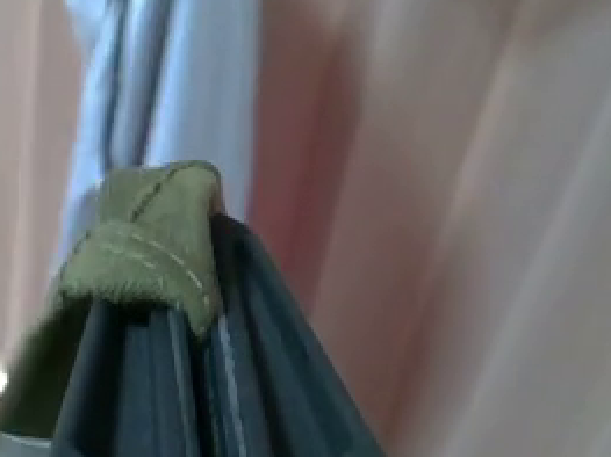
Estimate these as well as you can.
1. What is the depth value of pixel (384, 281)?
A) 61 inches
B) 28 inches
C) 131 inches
B
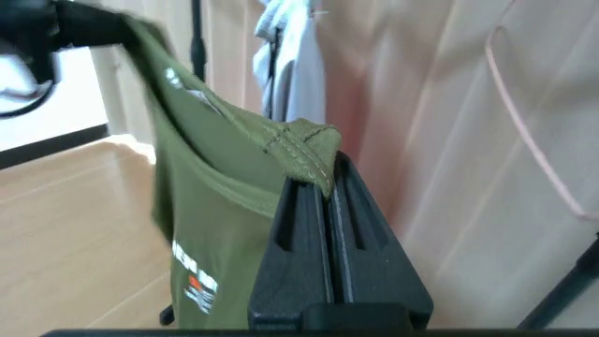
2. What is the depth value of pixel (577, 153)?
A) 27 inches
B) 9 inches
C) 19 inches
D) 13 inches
C
